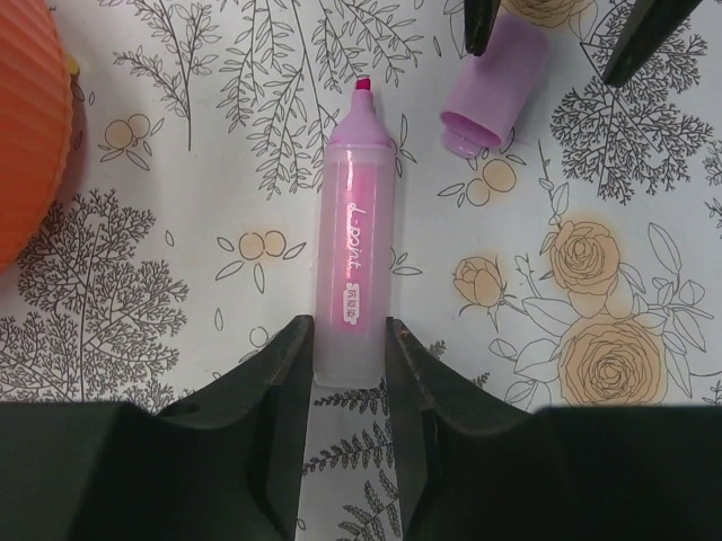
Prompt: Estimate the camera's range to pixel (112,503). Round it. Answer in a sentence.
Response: As far as I can tell, pixel (112,503) is 3 centimeters from the camera.

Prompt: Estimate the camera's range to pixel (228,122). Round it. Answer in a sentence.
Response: As far as I can tell, pixel (228,122) is 16 centimeters from the camera.

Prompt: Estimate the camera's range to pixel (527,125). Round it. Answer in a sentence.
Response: As far as I can tell, pixel (527,125) is 16 centimeters from the camera.

